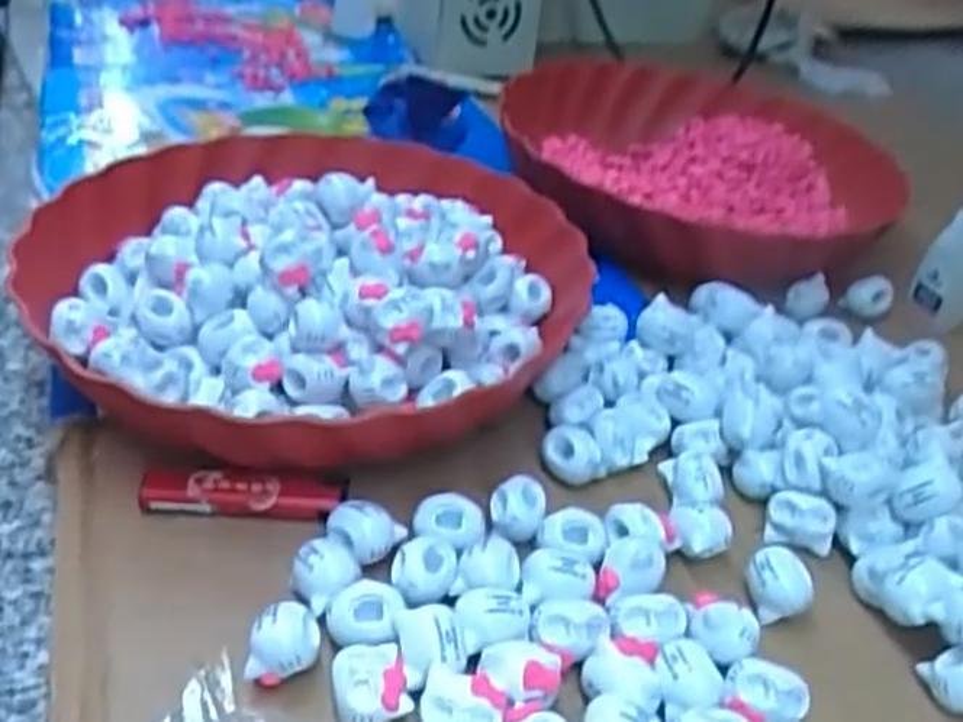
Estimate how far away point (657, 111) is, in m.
0.57
